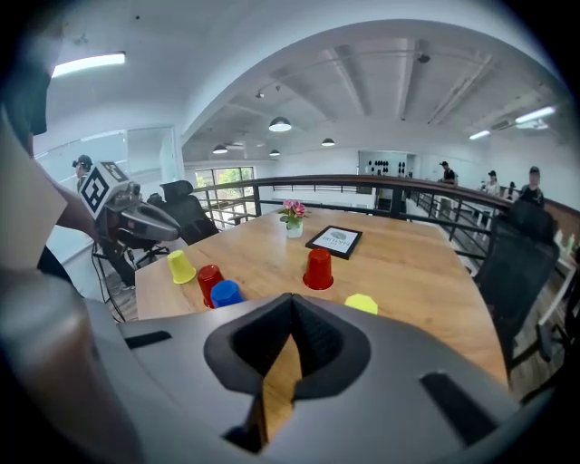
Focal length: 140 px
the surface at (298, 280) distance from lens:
0.33m
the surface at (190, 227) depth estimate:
1.05m
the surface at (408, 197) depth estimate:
4.23m
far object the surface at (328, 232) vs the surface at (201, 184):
the surface at (201, 184)
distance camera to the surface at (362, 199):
4.76m
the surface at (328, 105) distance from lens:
3.51m
